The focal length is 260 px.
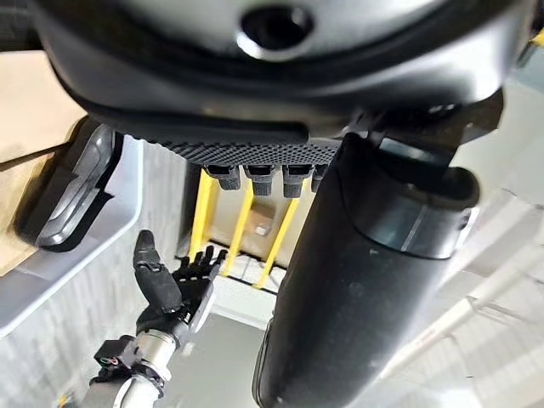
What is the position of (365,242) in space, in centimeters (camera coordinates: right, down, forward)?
(2.2, 0.8, 7.1)

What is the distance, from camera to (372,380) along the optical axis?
10.5 cm

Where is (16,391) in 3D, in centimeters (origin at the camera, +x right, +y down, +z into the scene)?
(-113.8, 75.3, 105.0)

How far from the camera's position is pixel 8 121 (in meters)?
0.36

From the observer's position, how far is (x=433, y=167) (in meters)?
0.07

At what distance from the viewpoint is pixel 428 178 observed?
0.06 m

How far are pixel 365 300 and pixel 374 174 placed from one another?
40 mm

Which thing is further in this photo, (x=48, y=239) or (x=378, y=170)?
(x=48, y=239)

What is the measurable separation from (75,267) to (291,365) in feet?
1.76

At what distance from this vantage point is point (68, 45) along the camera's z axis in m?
0.05

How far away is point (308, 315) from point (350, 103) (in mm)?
70

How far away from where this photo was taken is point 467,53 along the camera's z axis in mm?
47

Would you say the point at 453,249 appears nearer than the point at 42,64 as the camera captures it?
Yes

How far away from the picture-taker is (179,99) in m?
0.06

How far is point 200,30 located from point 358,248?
62 millimetres

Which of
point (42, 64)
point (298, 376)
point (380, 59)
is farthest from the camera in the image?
point (42, 64)

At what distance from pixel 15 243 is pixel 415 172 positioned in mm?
614

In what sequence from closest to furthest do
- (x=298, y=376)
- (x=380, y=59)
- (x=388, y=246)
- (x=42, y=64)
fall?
1. (x=380, y=59)
2. (x=388, y=246)
3. (x=298, y=376)
4. (x=42, y=64)

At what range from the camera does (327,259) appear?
0.08m

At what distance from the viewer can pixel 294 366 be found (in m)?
0.10

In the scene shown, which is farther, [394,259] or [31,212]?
[31,212]

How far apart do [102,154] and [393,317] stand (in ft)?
2.01

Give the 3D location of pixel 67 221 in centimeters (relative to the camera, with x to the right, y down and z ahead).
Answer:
(-42.2, 1.4, 50.0)
